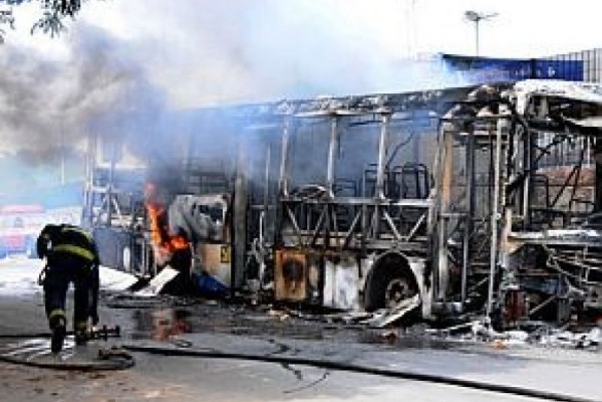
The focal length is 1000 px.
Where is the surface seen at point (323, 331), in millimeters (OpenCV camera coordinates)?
(253, 1454, 11141)

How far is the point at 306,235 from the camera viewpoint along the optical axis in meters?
13.2

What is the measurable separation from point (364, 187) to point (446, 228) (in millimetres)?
1824

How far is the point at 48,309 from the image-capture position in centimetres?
889

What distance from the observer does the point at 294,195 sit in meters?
13.5

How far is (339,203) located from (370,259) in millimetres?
955

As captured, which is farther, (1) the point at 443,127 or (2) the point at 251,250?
(2) the point at 251,250

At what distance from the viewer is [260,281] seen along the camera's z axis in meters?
13.9

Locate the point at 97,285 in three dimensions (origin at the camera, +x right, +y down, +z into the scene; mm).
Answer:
(-1888, 788, 9250)

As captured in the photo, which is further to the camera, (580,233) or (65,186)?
(65,186)

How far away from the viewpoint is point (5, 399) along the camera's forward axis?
6691 mm

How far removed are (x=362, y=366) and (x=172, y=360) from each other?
1.65 metres

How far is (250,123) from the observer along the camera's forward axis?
14141mm

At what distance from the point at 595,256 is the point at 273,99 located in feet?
24.6

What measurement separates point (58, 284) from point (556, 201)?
6.60 m

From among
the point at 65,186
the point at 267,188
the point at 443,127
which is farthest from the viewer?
the point at 65,186

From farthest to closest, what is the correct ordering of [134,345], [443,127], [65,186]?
[65,186] → [443,127] → [134,345]

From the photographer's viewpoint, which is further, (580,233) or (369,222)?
(369,222)

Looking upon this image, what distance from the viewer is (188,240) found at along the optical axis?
15047mm

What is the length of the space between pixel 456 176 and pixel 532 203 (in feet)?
3.19

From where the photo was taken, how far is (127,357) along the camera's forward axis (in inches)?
324

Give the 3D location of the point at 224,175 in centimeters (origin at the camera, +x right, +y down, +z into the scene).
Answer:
(-113, -38, 1460)

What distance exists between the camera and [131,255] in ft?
54.6
